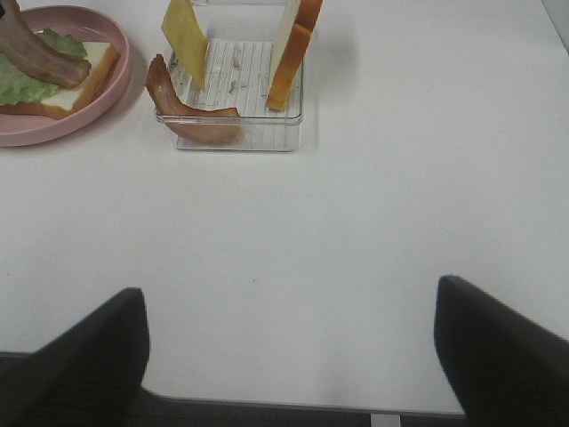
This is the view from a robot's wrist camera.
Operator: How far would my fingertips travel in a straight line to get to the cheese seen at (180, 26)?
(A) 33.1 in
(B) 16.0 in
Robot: B
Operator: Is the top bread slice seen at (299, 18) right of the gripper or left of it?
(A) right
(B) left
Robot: A
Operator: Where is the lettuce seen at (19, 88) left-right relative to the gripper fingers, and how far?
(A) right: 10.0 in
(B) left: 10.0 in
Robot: B
